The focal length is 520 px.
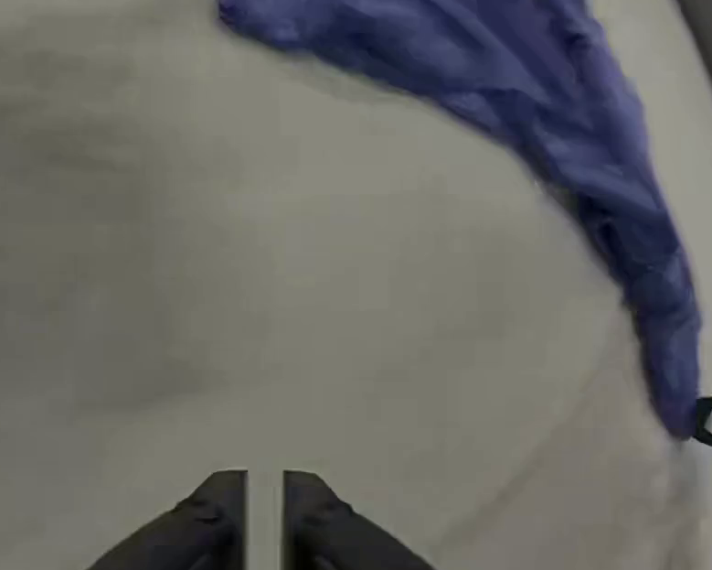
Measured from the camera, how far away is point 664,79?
674 millimetres

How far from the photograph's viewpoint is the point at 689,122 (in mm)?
699

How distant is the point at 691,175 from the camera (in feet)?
2.024

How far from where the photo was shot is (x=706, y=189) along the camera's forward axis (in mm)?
653
